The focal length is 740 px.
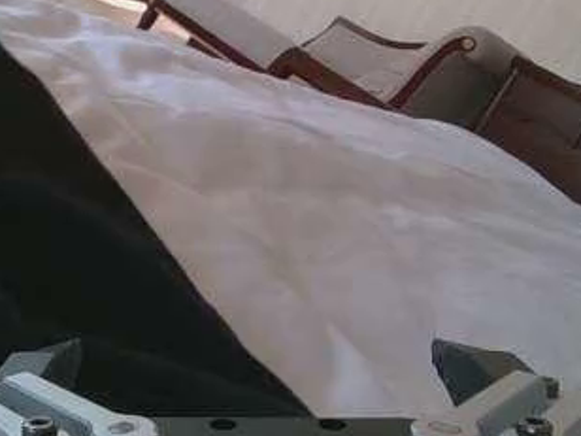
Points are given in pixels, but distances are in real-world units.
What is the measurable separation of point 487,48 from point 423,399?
2.791 meters

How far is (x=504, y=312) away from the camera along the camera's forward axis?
558 mm

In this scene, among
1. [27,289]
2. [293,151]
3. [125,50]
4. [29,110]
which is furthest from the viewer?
[125,50]

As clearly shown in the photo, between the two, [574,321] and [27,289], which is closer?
[27,289]

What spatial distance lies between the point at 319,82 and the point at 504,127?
1497 millimetres

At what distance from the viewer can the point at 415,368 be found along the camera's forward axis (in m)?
0.416

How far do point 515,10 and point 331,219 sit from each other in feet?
11.122

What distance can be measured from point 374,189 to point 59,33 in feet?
1.046

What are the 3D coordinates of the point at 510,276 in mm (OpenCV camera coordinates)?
(185, 49, 649)

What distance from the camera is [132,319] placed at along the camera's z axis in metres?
0.286

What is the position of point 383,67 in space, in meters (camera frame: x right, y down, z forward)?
(0.444, -0.729, 3.581)

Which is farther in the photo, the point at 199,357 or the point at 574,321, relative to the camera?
the point at 574,321

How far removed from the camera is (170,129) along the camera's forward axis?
1.712ft

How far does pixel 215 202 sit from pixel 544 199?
0.833 meters

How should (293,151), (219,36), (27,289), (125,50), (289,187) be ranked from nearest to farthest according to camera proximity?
(27,289)
(289,187)
(293,151)
(125,50)
(219,36)

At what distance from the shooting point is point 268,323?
0.355 meters

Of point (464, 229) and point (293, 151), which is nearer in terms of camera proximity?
point (293, 151)

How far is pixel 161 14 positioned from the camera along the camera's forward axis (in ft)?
13.331

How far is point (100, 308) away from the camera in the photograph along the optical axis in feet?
0.925

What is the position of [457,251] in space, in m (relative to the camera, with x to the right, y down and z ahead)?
(0.138, 0.028, 0.635)

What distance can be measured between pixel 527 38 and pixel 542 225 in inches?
113.41

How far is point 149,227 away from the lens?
1.129 feet

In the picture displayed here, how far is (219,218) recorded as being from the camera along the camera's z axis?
43.7 centimetres
